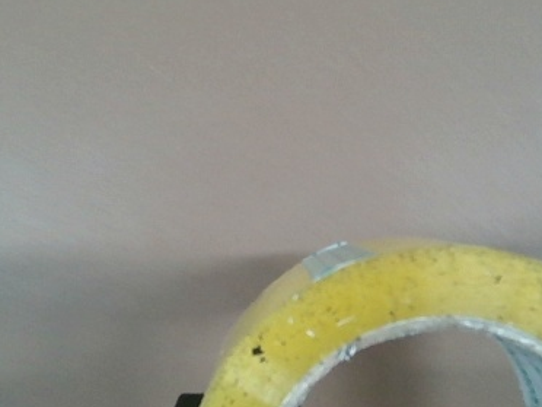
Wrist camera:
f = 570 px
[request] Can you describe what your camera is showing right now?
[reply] Part of a yellowish roll of tape with dark specks sits at the lower right against a plain greyish-pink surface, with a small black object at the bottom edge.
[request] Range to the tape @ (x=443, y=288)?
[reply] about 11.3 cm
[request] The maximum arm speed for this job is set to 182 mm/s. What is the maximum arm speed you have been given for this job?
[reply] The maximum arm speed is 182 mm/s.
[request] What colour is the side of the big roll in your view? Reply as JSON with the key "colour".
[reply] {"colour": "yellow"}
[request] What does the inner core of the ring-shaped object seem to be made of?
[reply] Cardboard or paper
